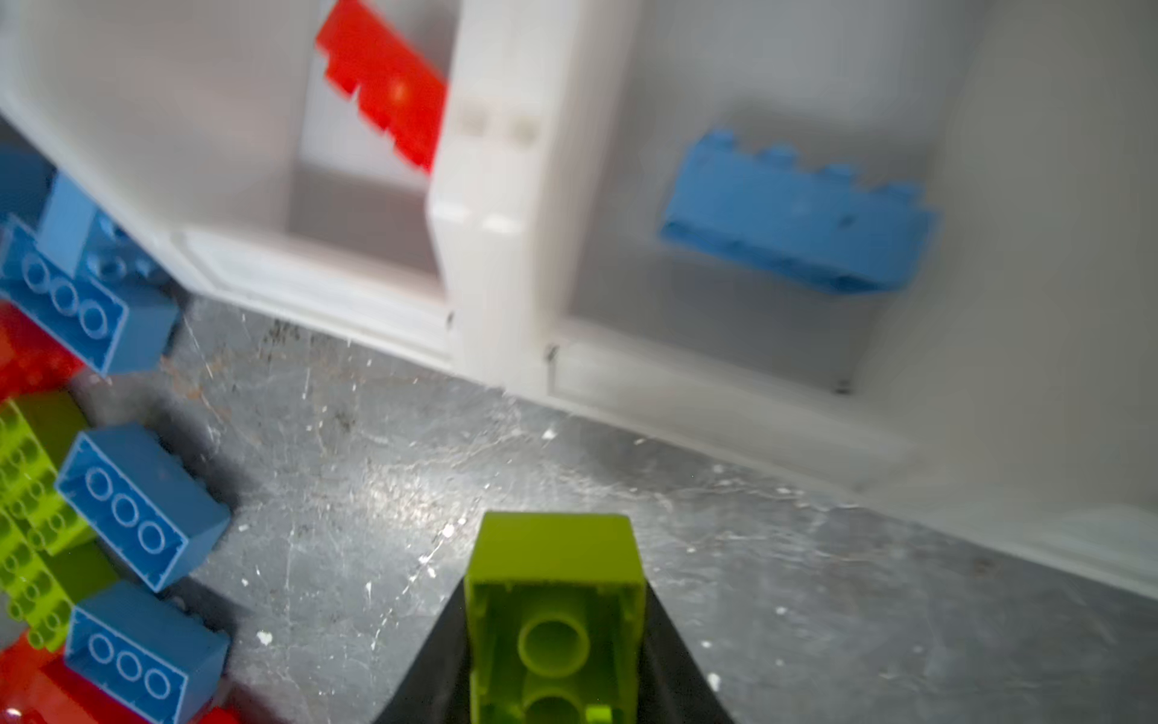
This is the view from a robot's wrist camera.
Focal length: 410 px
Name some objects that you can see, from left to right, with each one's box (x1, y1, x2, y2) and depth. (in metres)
1. blue toy brick: [55, 424, 230, 592]; 0.173 m
2. blue toy brick: [65, 582, 230, 724]; 0.184 m
3. red toy brick: [317, 0, 446, 173]; 0.117 m
4. blue toy brick: [662, 131, 937, 294]; 0.104 m

